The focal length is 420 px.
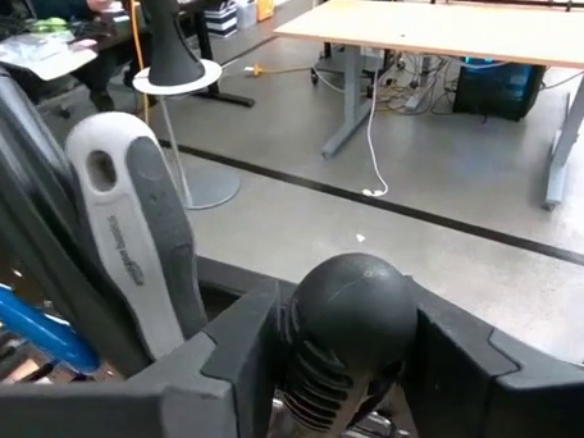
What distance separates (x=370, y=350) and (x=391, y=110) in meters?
3.05

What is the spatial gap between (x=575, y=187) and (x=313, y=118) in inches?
64.55

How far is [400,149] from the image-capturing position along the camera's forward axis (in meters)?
2.53

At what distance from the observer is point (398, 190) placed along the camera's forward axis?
2215 millimetres

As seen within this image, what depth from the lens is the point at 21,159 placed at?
0.12 meters

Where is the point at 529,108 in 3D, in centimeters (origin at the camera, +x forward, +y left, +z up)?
(269.8, -156.8, 73.2)

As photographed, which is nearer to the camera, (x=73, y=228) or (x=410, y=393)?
(x=410, y=393)

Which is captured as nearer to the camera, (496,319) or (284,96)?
(496,319)

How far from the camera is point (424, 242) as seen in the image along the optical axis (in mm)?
1904

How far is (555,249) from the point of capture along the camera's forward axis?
1.81 m

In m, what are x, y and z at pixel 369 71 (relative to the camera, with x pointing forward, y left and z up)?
(2.986, -0.561, 1.069)

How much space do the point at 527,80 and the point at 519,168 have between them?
2.218 ft

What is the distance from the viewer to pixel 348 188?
2250 mm

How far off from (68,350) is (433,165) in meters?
2.44

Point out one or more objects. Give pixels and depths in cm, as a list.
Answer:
- black round-ended screwdriver handle [352, 310]: 8.1 cm

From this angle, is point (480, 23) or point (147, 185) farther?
point (480, 23)

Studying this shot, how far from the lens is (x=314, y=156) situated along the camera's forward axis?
8.290ft

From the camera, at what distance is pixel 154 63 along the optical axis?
182.3 cm
